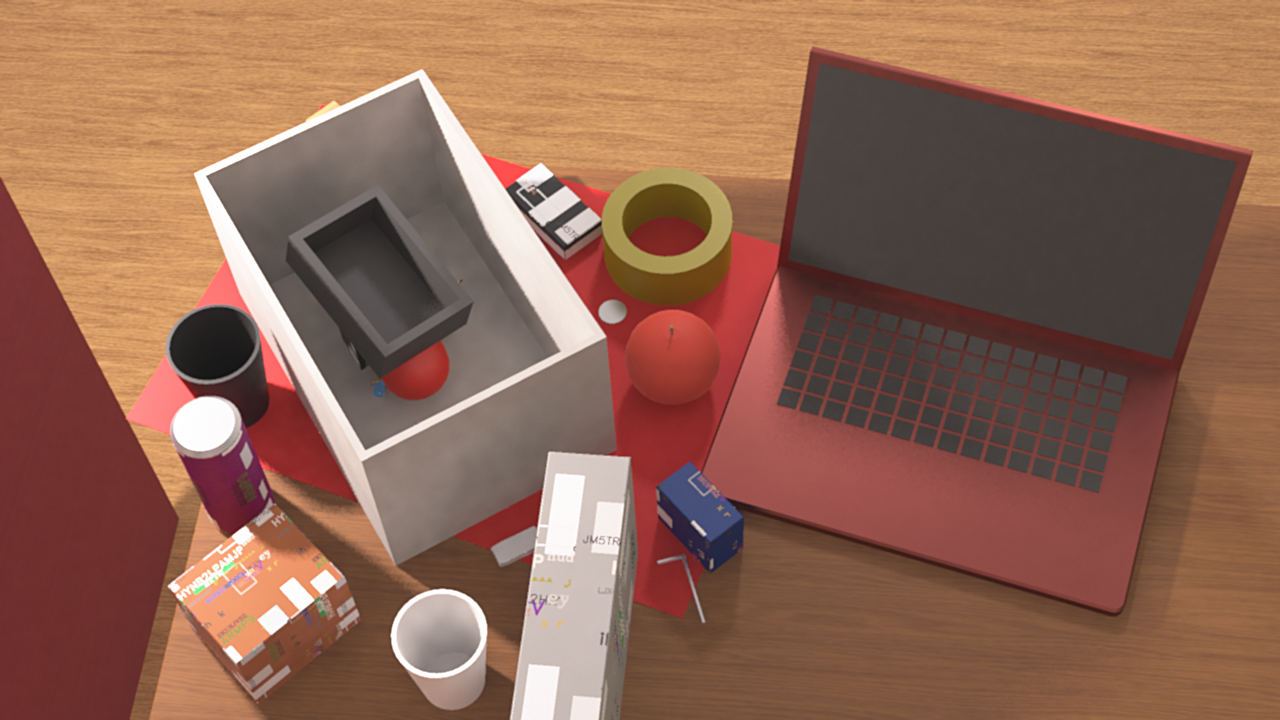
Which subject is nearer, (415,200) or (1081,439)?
(1081,439)

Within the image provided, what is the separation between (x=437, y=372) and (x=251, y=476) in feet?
0.567

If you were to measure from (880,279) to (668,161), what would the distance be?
44.39 inches

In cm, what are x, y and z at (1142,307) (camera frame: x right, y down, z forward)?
(40.2, -4.2, 153.6)

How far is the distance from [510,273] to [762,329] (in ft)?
0.701

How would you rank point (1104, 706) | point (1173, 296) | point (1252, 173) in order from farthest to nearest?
point (1252, 173) → point (1173, 296) → point (1104, 706)

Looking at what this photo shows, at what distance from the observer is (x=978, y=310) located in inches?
62.55

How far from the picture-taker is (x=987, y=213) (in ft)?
5.022

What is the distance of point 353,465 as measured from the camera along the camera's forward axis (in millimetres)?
1432

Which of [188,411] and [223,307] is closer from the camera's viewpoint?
[188,411]

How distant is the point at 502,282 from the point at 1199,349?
0.582 m

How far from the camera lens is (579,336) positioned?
4.784 feet

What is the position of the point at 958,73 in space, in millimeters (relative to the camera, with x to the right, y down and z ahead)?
(458, -412, 2763)

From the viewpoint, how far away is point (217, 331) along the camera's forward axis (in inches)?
61.10

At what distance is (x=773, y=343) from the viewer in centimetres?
158.7

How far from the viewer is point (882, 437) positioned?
5.043ft

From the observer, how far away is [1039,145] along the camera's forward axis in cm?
148.0
